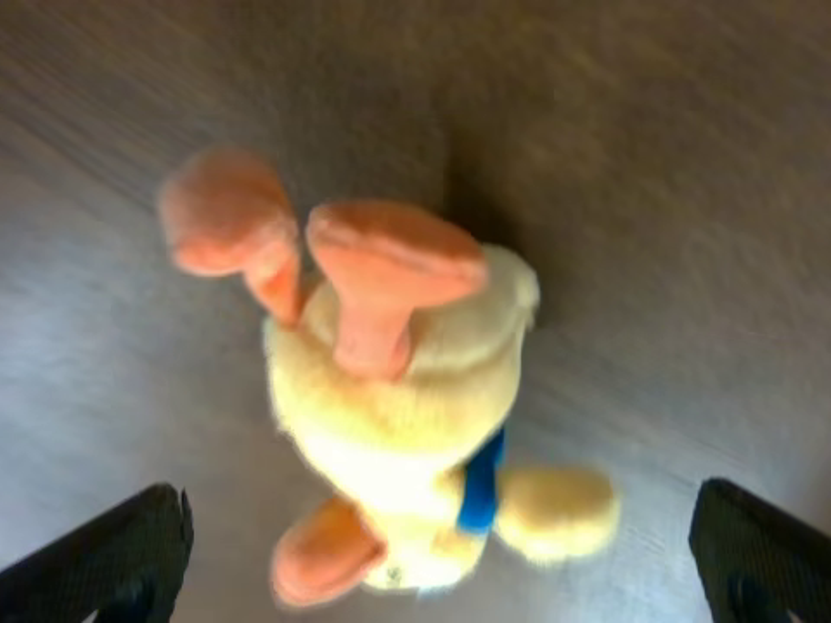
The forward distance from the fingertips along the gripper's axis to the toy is 0.034 m.
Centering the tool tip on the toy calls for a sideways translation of 0.010 m to the left.
